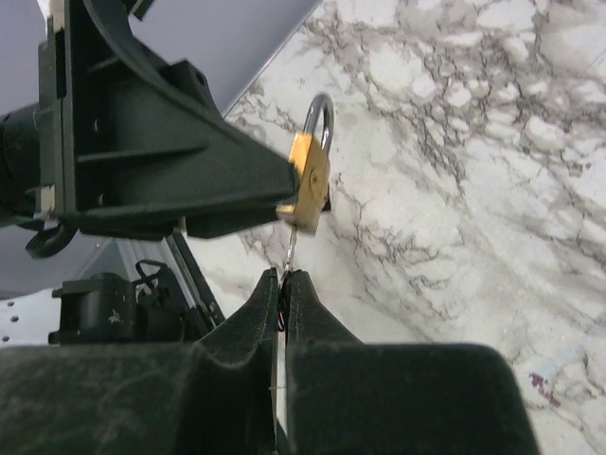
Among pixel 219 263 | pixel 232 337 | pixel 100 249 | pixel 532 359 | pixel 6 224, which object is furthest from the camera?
pixel 100 249

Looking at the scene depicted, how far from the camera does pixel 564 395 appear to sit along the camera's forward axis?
0.260 meters

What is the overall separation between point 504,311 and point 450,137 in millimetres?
173

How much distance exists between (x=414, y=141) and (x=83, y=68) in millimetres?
318

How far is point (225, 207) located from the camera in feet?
0.446

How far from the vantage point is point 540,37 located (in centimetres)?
35.0

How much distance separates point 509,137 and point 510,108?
0.101 ft

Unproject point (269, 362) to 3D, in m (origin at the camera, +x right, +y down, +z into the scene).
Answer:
(-0.004, 0.014, 0.039)

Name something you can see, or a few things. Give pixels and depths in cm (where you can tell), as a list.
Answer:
- brass padlock [310, 181]: 13.9 cm
- key [292, 248]

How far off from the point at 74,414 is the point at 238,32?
2.059 ft

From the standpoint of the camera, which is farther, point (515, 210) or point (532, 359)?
point (515, 210)

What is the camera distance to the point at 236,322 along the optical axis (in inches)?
3.55

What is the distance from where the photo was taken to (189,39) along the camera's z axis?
535 mm

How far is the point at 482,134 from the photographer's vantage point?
13.82 inches

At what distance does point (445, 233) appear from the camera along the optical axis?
1.117ft

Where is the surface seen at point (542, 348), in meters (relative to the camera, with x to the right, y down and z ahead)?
(0.177, 0.089, 0.275)

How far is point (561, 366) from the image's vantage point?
266 mm

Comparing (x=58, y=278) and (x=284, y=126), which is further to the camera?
(x=58, y=278)
